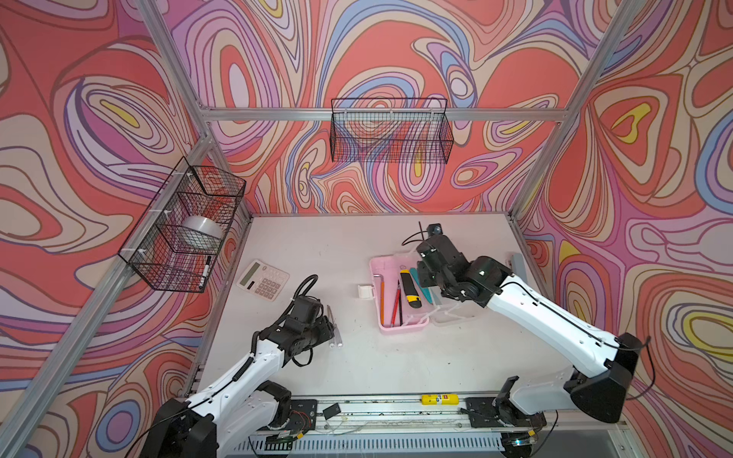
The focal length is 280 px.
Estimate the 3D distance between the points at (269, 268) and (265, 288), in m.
0.085
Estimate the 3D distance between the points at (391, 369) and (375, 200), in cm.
69.5
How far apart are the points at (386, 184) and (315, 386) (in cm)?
78.5
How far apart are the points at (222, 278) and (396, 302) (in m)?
0.673
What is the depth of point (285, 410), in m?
0.663
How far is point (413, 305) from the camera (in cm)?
86.4
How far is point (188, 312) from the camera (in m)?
0.843
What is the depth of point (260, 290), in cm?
97.4
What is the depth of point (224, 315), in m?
0.942
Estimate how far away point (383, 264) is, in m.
1.029
